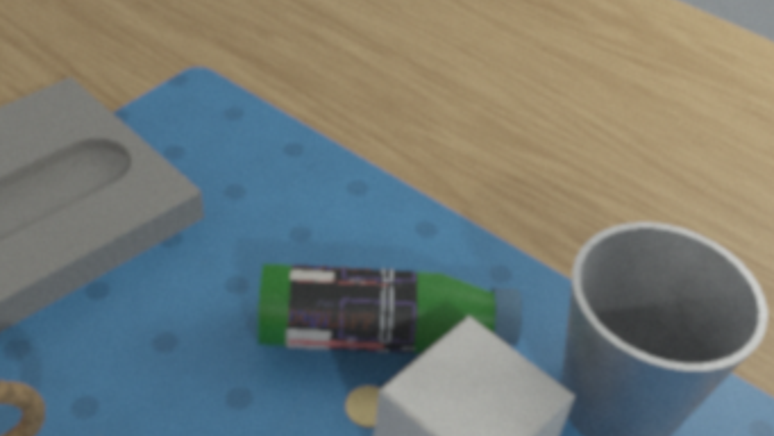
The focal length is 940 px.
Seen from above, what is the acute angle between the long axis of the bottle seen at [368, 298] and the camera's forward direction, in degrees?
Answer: 86°
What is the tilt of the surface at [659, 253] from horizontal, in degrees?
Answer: 81°
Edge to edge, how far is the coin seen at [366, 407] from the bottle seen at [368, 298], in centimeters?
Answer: 1.8 cm
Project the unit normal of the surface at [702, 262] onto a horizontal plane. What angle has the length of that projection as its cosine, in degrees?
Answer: 9°
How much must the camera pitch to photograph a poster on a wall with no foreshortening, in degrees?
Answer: 45°
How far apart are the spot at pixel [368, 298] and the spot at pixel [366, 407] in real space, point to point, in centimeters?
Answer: 5.4 cm
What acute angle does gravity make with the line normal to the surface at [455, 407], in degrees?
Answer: 0°
